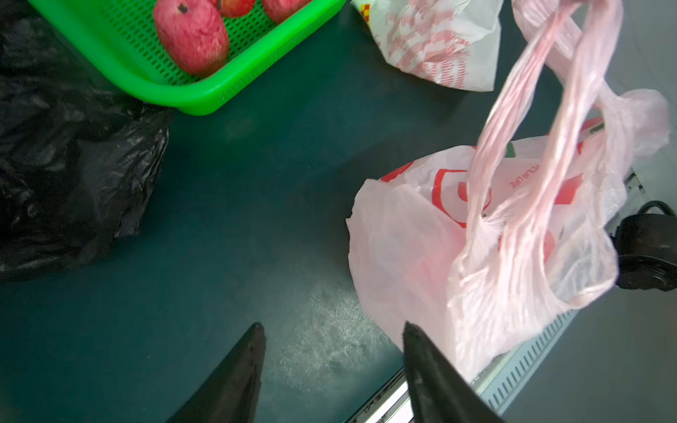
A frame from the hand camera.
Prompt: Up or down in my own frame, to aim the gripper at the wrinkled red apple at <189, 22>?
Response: up

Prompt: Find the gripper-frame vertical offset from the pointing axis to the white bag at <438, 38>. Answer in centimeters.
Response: up: 13.5

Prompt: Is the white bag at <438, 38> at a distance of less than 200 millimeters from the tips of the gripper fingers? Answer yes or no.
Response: No.

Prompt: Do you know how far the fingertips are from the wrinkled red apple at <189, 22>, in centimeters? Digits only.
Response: 30.9

